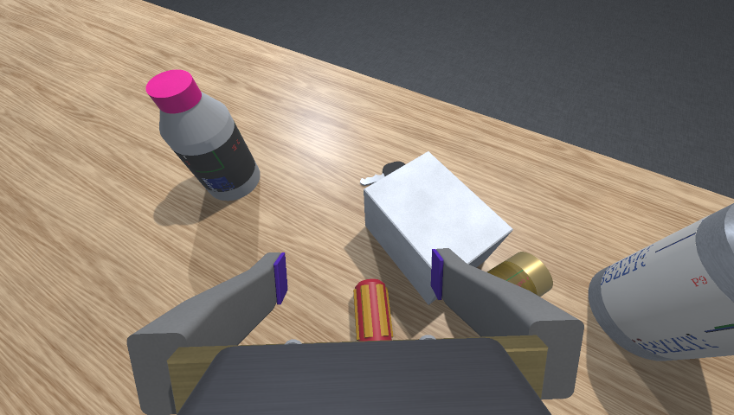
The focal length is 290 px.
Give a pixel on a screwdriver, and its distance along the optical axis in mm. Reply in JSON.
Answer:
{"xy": [372, 311], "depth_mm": 200}

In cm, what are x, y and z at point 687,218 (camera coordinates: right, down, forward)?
(28.2, 1.0, 25.9)

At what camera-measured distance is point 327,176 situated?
0.290 metres

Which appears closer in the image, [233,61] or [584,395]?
[584,395]

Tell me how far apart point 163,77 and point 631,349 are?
0.372 metres

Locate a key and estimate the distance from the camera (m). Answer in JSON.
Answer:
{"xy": [385, 171], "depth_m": 0.288}

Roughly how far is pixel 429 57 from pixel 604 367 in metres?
1.863

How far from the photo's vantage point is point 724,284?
0.138 m

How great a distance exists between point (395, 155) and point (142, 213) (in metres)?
0.247

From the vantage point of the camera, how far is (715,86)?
157.3 cm

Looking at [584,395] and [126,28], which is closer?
[584,395]

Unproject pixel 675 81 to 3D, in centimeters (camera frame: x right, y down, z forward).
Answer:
(167.8, -68.5, 160.1)

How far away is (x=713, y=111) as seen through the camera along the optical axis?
1476 millimetres

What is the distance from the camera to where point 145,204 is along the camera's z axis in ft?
0.909

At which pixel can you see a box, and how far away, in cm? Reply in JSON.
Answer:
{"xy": [429, 220], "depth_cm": 19.7}

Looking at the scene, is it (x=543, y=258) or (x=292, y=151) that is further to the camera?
(x=292, y=151)

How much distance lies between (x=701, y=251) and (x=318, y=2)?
254.0 centimetres

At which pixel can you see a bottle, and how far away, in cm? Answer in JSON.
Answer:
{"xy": [203, 136], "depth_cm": 21.4}

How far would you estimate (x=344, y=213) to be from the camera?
0.268 meters

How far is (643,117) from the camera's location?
4.810 feet

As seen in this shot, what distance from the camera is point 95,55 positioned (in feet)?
1.329
